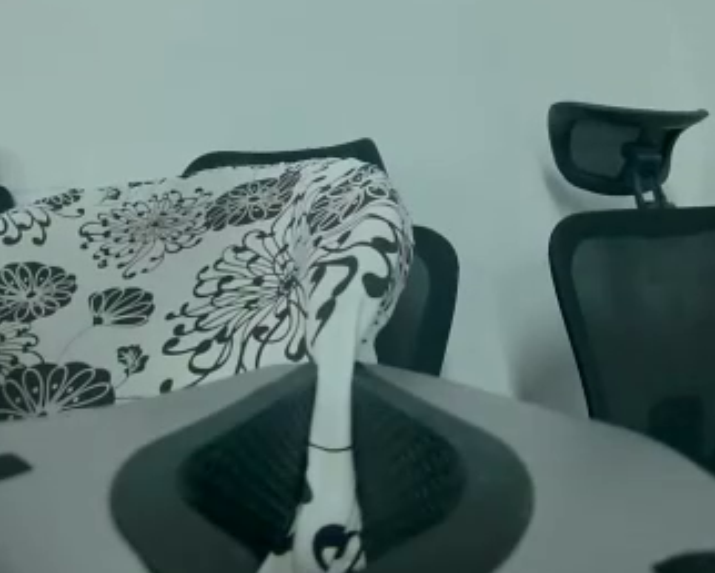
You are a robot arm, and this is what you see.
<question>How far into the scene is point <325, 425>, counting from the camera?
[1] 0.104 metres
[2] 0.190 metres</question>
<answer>[1] 0.104 metres</answer>
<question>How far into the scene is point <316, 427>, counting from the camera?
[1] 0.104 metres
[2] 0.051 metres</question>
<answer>[1] 0.104 metres</answer>
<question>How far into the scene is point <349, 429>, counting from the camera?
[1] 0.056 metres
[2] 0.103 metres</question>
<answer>[2] 0.103 metres</answer>
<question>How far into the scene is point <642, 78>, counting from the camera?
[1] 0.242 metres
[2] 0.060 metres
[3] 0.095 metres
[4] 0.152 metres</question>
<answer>[1] 0.242 metres</answer>
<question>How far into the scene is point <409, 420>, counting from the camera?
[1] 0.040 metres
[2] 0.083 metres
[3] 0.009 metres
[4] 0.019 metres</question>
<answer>[2] 0.083 metres</answer>
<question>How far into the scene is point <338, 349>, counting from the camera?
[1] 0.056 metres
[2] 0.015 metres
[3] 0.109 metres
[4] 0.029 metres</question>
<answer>[3] 0.109 metres</answer>
